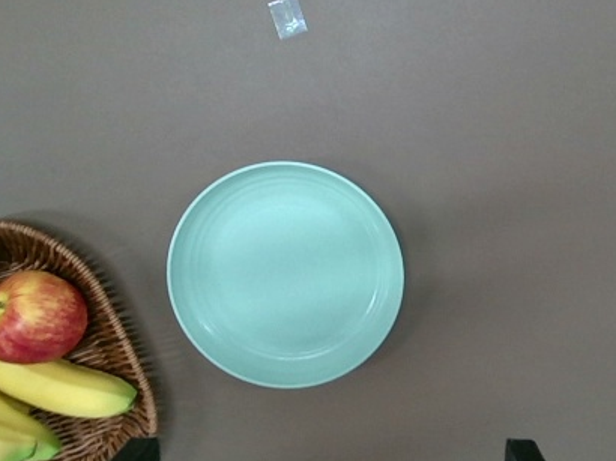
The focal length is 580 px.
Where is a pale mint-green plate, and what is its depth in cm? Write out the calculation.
Position in the image: (286, 275)
Edges: (167, 274), (404, 274)
Span in pixels = 404 - 167 = 237 px
Real span ~ 20.0 cm
Distance = focal length * real span / span in pixels = 580 * 20.0 / 237 = 48.9 cm
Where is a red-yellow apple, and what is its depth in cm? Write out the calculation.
Position in the image: (32, 317)
Edges: (33, 271), (33, 362)
Span in pixels = 362 - 271 = 91 px
Real span ~ 7.1 cm
Distance = focal length * real span / span in pixels = 580 * 7.1 / 91 = 45.3 cm
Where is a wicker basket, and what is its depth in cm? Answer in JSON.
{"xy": [111, 317], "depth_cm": 47.9}
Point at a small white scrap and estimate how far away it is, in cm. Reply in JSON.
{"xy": [286, 17], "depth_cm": 47.2}
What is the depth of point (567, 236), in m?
0.51
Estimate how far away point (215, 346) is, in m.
0.51
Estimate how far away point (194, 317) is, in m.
0.50
